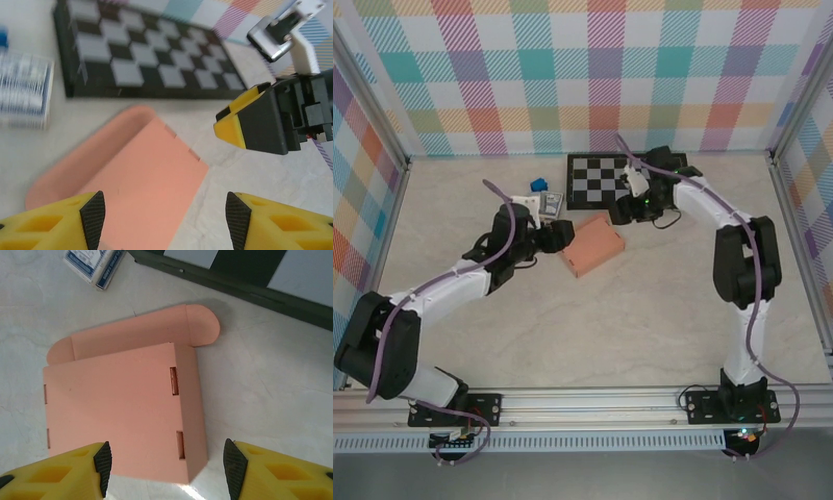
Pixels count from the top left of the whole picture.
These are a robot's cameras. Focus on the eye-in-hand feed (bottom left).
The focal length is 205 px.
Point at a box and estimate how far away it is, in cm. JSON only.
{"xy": [117, 411], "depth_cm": 16.6}
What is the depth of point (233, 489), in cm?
8.2
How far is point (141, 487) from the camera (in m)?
0.207
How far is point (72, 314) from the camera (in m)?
0.254
